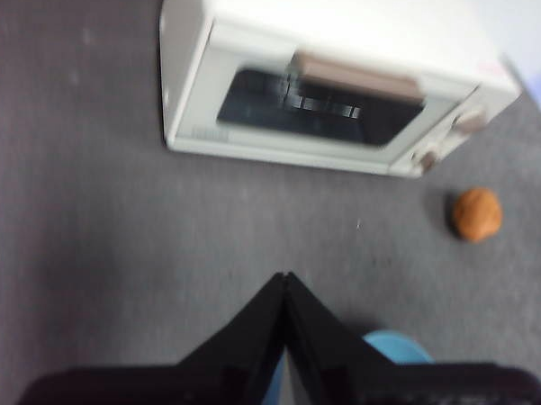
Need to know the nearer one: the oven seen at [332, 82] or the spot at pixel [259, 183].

the oven seen at [332, 82]

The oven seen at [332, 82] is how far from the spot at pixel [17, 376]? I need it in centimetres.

34.8cm

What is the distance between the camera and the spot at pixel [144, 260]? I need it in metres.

0.403m

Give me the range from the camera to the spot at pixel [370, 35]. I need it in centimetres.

38.7cm

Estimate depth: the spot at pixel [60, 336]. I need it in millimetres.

344mm

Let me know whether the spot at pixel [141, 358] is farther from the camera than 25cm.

yes

